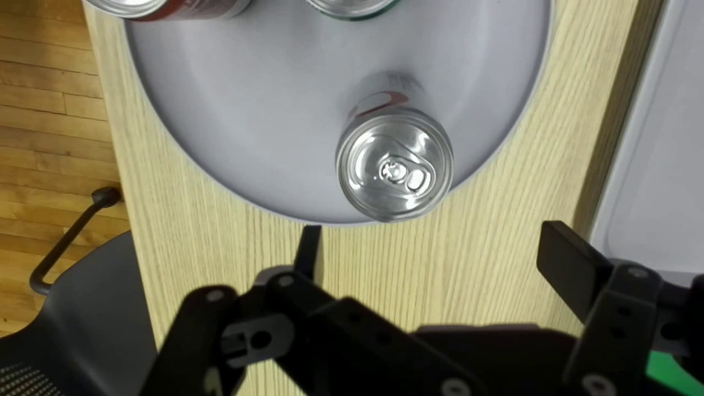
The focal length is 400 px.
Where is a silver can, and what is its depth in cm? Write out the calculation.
Location: (394, 160)
Edge pixels: (336, 158), (446, 135)
Span in pixels = sqrt((446 - 336)^2 + (158 - 135)^2) = 112 px
True span ≈ 5.1 cm
Distance from the camera = focal length * true span / span in pixels = 400 * 5.1 / 112 = 18.2 cm
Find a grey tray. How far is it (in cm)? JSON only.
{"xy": [649, 223], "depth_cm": 30.2}
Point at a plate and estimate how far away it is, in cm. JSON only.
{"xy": [250, 77], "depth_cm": 27.4}
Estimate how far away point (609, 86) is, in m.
0.267
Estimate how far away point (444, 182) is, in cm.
18.8
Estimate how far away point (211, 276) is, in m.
0.350
